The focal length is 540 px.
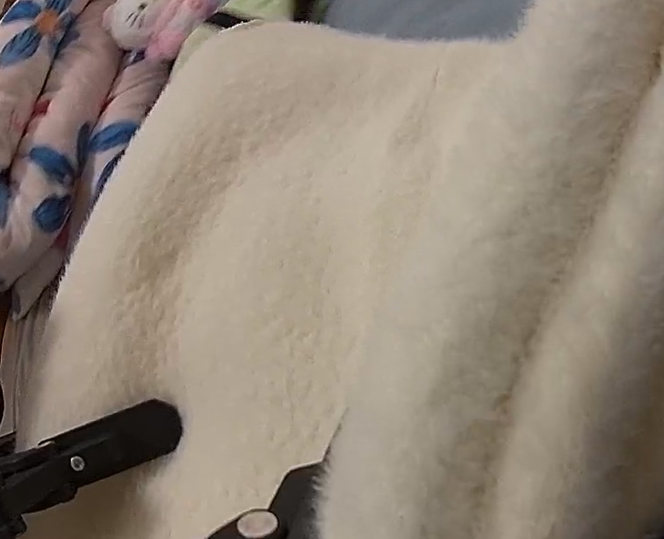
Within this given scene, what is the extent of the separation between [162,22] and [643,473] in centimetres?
103.5

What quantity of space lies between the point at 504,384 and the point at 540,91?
43 mm

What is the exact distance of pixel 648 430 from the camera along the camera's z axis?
69mm

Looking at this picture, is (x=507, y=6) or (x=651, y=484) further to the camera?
(x=507, y=6)

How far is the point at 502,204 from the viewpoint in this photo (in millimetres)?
73

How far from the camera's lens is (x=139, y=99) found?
3.068 feet

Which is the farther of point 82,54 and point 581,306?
point 82,54

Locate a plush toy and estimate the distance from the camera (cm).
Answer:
(145, 12), 88.6 cm

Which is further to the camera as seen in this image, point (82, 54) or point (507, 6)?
point (82, 54)

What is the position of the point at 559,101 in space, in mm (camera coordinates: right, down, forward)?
(32, -25, 71)

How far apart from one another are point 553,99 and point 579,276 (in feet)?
0.087

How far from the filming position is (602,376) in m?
0.067

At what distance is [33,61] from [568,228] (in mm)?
991

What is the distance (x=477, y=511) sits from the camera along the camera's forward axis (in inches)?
2.71

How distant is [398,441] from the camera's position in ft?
0.238

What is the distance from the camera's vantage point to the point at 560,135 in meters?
0.071

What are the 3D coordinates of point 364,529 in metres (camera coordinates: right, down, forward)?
(0.003, 0.037, 0.071)

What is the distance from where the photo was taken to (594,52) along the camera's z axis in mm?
70
